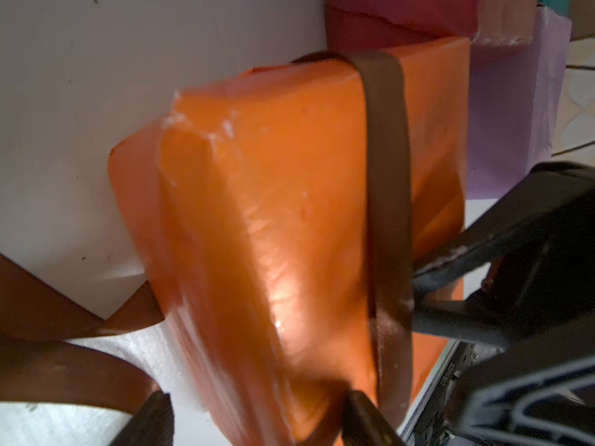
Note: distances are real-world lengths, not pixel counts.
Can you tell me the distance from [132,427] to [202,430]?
0.093 meters

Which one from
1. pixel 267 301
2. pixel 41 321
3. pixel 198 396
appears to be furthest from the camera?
pixel 198 396

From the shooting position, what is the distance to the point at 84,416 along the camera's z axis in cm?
10.3

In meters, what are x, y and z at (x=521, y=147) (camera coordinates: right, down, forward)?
(0.169, -0.053, 0.258)

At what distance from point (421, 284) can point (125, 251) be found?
11.7 cm

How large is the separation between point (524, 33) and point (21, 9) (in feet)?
0.834

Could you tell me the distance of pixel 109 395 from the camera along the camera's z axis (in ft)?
0.356

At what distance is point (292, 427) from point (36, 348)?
0.089 meters

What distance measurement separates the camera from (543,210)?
124 mm

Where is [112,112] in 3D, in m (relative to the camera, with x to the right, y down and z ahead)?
(-0.068, -0.038, 0.103)

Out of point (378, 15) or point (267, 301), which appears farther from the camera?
point (378, 15)

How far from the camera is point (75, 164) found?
0.096 metres

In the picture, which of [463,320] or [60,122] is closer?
[60,122]

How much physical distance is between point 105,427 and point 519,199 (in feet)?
0.613

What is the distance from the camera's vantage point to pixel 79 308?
0.326 feet

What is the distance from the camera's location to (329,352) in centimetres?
8.8

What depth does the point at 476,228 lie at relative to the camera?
12.6cm

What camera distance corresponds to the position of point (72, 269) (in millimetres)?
97

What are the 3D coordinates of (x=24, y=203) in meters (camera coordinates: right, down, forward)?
(-0.088, -0.006, 0.086)

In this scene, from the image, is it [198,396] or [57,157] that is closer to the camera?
[57,157]

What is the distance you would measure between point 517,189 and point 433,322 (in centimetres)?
6.0

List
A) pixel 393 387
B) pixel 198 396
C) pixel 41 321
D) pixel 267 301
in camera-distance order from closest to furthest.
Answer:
pixel 267 301, pixel 41 321, pixel 393 387, pixel 198 396

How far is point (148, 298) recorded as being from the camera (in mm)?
118
